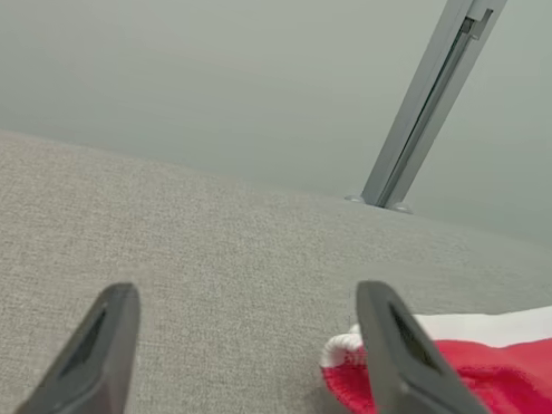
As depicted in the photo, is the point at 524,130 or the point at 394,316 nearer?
the point at 394,316

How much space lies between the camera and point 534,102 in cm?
72.2

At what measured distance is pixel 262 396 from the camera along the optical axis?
0.21 metres

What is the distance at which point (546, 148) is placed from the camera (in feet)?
2.49

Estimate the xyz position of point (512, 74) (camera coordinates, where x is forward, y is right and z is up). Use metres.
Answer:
(0.702, 0.292, 0.163)

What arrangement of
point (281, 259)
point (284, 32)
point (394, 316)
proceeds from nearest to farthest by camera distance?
1. point (394, 316)
2. point (281, 259)
3. point (284, 32)

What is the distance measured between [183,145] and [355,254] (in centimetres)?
40.1

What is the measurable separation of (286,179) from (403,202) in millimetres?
176

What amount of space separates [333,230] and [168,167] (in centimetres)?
13.0

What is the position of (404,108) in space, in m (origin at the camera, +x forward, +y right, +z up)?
(0.705, 0.160, 0.121)

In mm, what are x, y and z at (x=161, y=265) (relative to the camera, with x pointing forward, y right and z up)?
(273, -58, -29)

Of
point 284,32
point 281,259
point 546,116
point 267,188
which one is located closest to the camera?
point 281,259

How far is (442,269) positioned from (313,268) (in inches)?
3.86

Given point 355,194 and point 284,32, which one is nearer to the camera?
point 284,32

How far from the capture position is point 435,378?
0.254ft

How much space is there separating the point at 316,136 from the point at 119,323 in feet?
2.08

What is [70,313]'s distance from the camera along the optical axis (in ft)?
0.74

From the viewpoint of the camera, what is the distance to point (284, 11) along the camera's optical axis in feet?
2.06

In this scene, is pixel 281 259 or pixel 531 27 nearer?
pixel 281 259

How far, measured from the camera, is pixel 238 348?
0.23 metres

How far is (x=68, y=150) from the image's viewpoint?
1.265ft

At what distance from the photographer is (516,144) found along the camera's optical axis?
75.2 centimetres

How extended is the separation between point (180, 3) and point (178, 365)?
48.9cm
